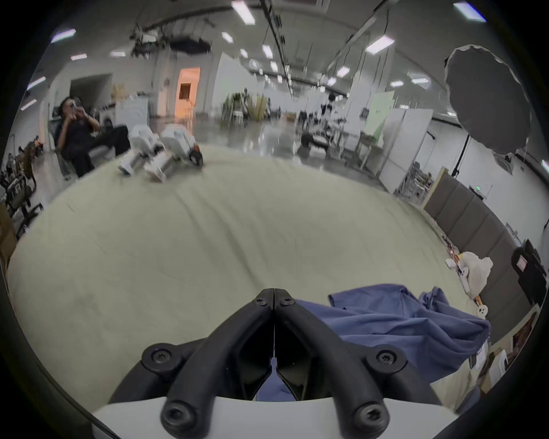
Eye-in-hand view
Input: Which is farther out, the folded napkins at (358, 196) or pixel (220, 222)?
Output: not in view
